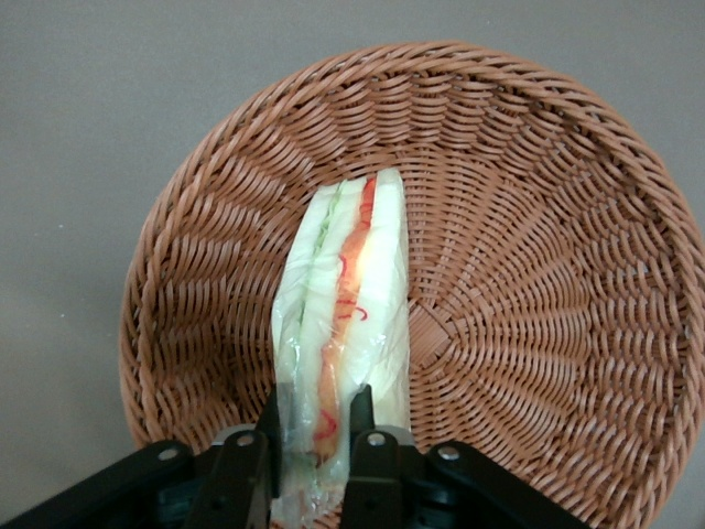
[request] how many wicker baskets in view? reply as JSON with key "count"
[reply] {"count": 1}
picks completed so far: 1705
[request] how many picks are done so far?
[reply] 1705 picks have been completed so far.
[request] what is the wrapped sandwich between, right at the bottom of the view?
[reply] the two black gripper fingers
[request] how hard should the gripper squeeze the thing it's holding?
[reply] gently, it's soft and squashes easily
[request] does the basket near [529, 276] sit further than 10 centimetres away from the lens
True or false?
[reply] true
